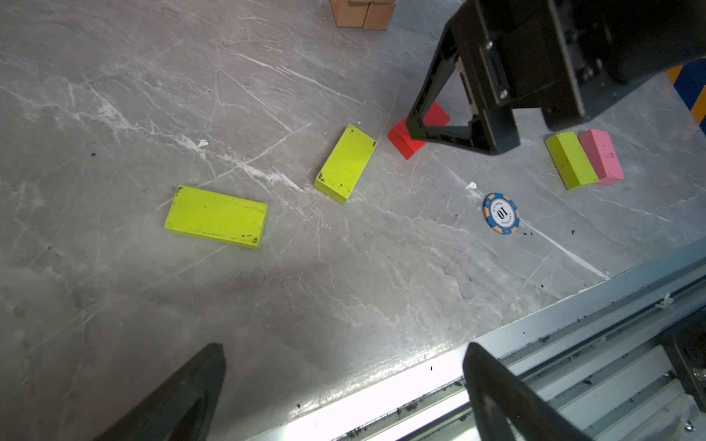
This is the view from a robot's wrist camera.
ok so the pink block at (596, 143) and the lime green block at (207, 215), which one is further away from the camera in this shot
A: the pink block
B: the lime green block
A: the pink block
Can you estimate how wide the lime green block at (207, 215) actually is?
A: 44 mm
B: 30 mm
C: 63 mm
B: 30 mm
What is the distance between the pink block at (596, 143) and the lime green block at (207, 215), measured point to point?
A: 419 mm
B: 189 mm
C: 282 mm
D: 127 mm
A: 419 mm
